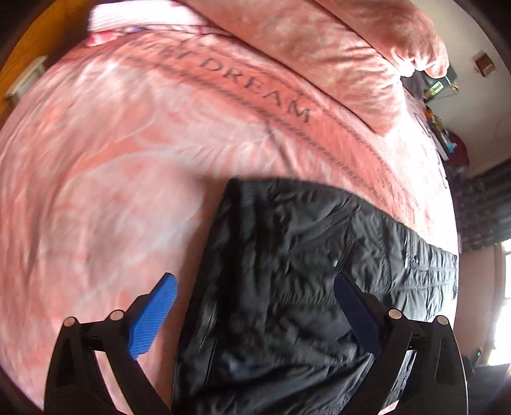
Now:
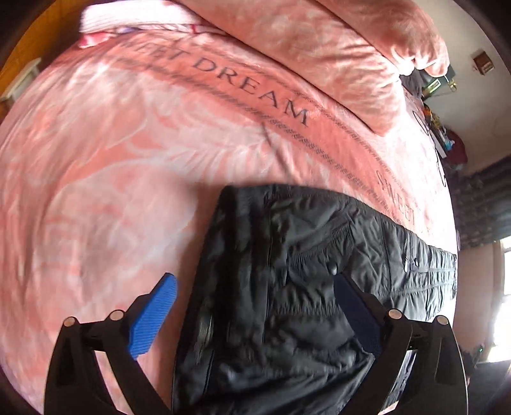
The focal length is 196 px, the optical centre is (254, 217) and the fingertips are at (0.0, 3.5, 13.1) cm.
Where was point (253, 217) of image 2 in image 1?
[258, 208]
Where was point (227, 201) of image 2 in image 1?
[232, 194]
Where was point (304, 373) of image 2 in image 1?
[306, 364]
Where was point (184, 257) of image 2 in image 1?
[190, 245]
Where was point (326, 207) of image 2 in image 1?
[327, 201]
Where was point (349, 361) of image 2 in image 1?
[350, 354]
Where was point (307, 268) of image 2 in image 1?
[308, 258]
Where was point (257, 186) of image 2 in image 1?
[261, 180]
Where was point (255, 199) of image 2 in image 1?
[259, 191]
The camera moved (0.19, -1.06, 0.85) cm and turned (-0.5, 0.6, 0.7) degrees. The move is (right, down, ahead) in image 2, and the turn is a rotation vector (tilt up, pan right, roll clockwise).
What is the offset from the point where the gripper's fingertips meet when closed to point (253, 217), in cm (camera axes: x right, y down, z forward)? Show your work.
Same point in image 1: (258, 208)
Lens distortion: small
Without the rotation = (258, 208) rotated by (0.5, -0.6, -0.7) degrees = (256, 206)
Disparity in y = 206 − 217 = -11 px
Pixels from centre = 206 − 217 = -11 px
Depth = (focal length × move down − pixels from centre × move ahead) ÷ disparity = (196 × (-1.06) − (-11) × 0.85) ÷ (-11) = (-207.76 − (-9.35)) ÷ (-11) = -198.41 ÷ (-11) = 18.0 cm
Right of the camera = (x − centre x) × depth ÷ focal length = (253 − 254) × 18.0 ÷ 196 = -0.1 cm
Down from the camera = (y − centre y) × depth ÷ focal length = (217 − 217) × 18.0 ÷ 196 = 0.0 cm
Offset = (right, down, depth) − fingertips = (-0.1, 0.0, 18.0) − (0.0, 3.5, 13.1) = (-0.1, -3.5, 4.9) cm
Would the fingertips close on that exact spot? no
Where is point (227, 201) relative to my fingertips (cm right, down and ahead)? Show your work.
Same point in image 1: (232, 194)
Lens distortion: small
Without the rotation = (232, 194) rotated by (0.5, -0.6, -0.7) degrees = (230, 193)
Disparity in y = 193 − 201 = -8 px, too small to triangulate
Depth ≈ 18.8 cm
Right of the camera = (x − centre x) × depth ÷ focal length = (227 − 254) × 18.8 ÷ 196 = -2.6 cm
Down from the camera = (y − centre y) × depth ÷ focal length = (201 − 217) × 18.8 ÷ 196 = -1.5 cm
Offset = (right, down, depth) − fingertips = (-2.6, -1.5, 18.8) − (0.0, 3.5, 13.1) = (-2.6, -5.0, 5.7) cm
Would the fingertips close on that exact spot? no
